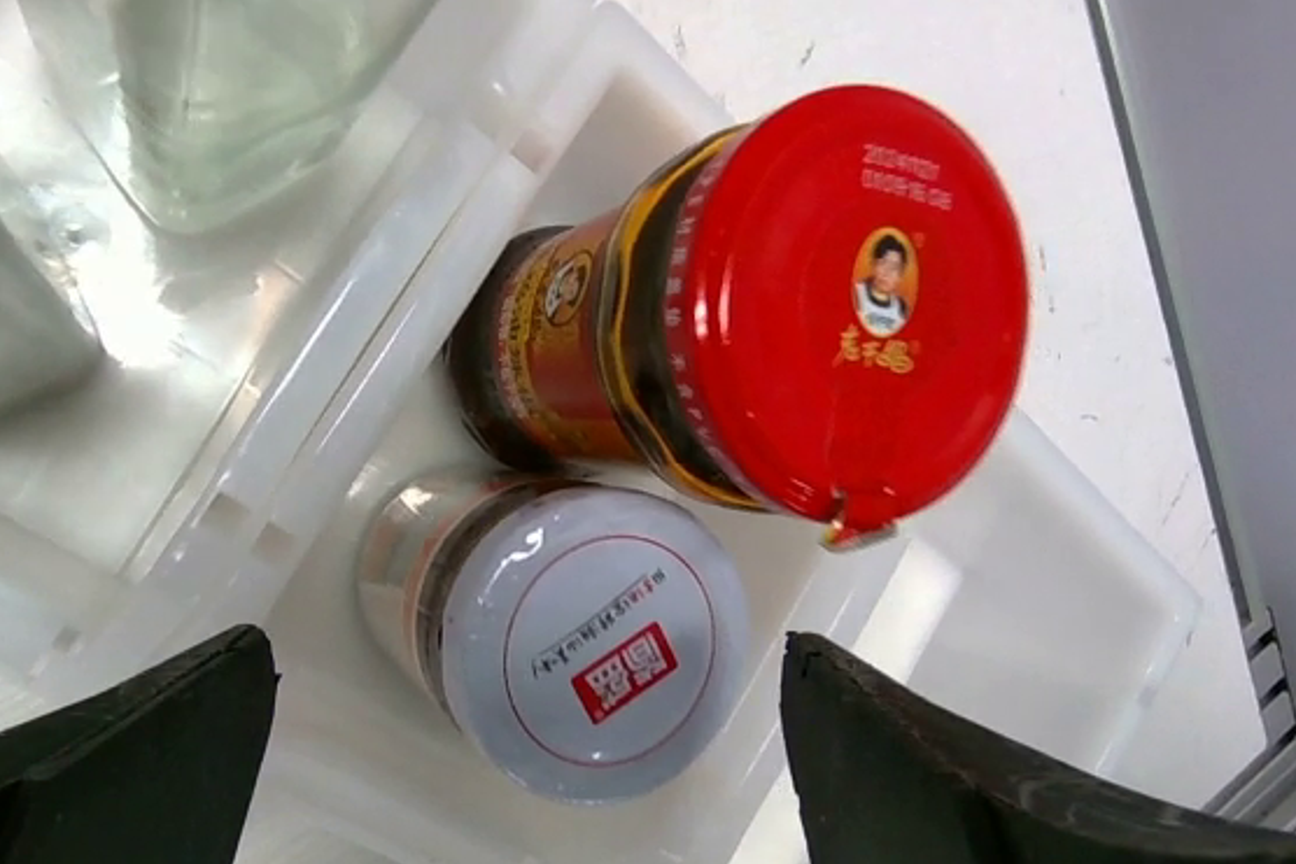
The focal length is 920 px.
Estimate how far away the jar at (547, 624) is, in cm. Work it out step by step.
Actual span: about 5.7 cm
Opposite edges: (451, 721), (669, 503)
Apparent span = sqrt((669 - 451)^2 + (721 - 503)^2) = 308 px
Distance = focal length * actual span / apparent span = 920 * 5.7 / 308 = 17.0 cm
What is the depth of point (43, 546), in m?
0.213
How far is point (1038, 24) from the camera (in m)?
0.317
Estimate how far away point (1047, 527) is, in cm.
26.5
